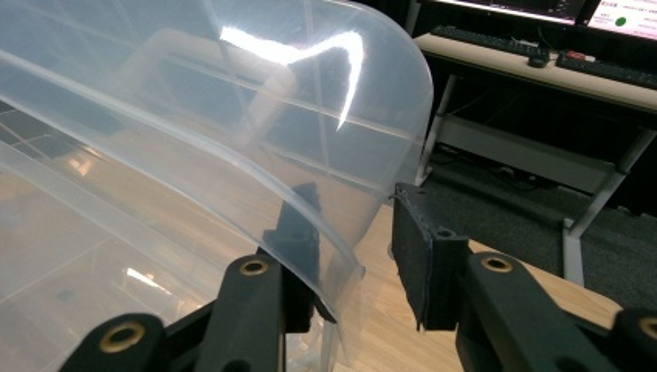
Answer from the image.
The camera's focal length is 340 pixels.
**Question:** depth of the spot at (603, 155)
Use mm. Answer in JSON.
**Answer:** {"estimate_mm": 1528}

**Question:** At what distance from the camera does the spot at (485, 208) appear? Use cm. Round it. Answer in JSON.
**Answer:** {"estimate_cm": 166}

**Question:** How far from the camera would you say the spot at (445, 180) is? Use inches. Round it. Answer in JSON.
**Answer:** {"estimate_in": 72}

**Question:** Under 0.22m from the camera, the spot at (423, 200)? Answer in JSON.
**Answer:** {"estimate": true}

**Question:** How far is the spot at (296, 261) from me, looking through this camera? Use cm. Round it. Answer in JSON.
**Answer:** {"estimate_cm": 8}

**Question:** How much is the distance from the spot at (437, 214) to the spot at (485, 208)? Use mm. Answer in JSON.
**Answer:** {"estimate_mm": 1755}

